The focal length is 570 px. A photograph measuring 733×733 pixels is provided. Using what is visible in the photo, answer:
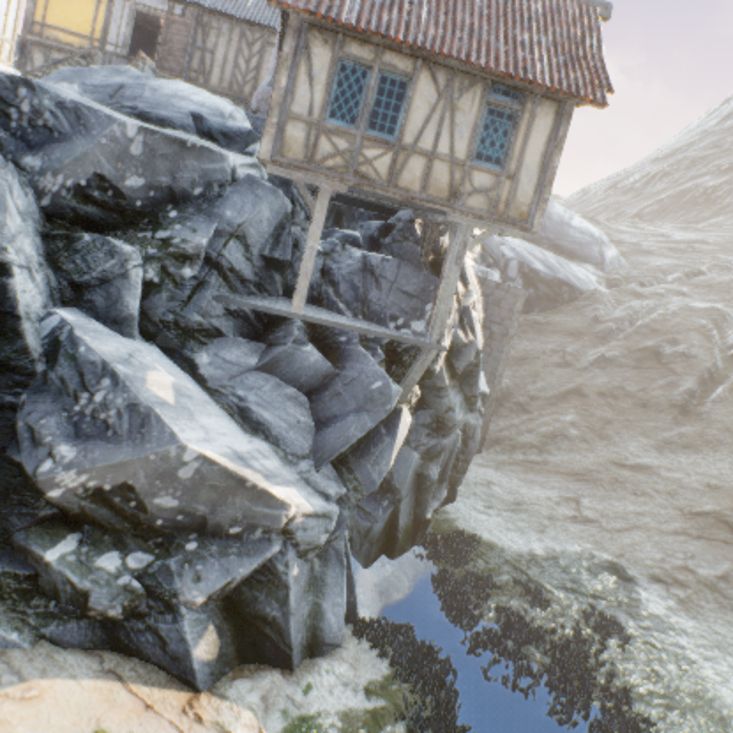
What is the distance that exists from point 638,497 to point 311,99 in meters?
18.9

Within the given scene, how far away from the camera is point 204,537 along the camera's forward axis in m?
10.5

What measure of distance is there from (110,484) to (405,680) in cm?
720

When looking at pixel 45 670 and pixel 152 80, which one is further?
pixel 152 80

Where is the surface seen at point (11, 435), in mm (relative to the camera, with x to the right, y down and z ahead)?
(-5245, 952, 8687)

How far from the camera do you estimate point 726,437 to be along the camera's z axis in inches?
1007

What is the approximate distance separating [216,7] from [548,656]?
23.8 metres

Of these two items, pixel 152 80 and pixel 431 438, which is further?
pixel 431 438

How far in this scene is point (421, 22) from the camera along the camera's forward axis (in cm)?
1105

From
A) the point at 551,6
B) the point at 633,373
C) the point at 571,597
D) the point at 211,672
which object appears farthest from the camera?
the point at 633,373

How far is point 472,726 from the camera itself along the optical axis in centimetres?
1220

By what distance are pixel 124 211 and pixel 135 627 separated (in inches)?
289

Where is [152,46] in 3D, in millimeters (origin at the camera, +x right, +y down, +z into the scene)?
(-10351, -15533, 25759)

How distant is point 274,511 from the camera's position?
1082 cm

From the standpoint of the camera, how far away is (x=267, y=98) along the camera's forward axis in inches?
577

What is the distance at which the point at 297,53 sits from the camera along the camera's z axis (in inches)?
428

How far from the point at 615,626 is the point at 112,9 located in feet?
87.3

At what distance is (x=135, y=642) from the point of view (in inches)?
389

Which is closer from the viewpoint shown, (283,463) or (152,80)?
(283,463)

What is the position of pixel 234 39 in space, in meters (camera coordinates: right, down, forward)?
(-5.29, -13.09, 21.14)

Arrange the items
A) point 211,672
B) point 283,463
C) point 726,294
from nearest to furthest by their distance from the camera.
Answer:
point 211,672
point 283,463
point 726,294

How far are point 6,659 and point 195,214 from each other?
26.3 feet

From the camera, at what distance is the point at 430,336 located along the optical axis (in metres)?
13.2
